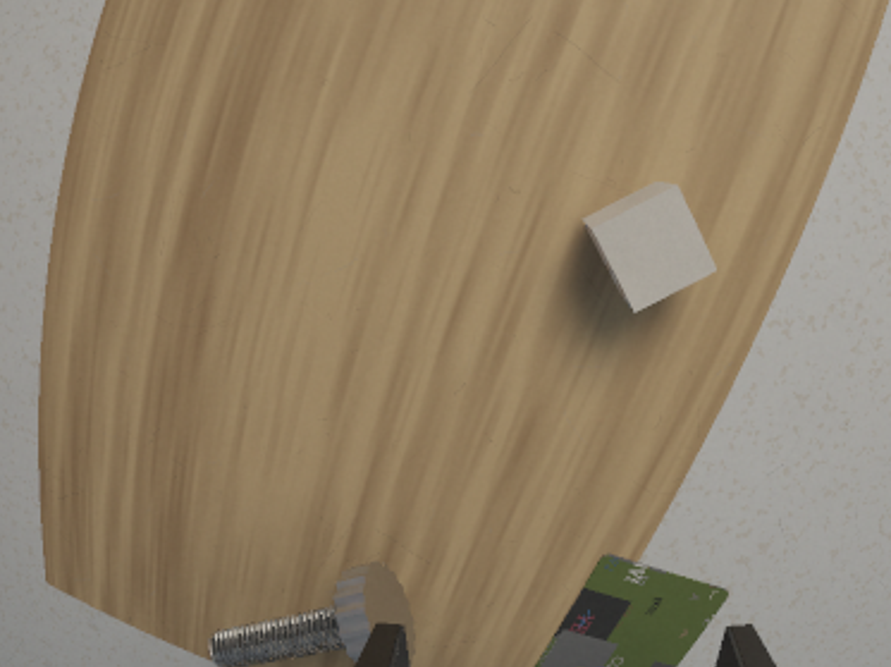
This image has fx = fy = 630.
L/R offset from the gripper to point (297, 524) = Left: 9.0cm.
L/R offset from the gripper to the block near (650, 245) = Right: 2.0cm.
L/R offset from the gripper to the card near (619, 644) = Right: 2.7cm.
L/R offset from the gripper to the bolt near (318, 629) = Left: 7.9cm.
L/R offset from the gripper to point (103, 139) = Left: 14.5cm.
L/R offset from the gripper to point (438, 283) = Left: 3.6cm.
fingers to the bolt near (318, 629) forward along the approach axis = 4.3cm.
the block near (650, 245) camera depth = 15.1cm.
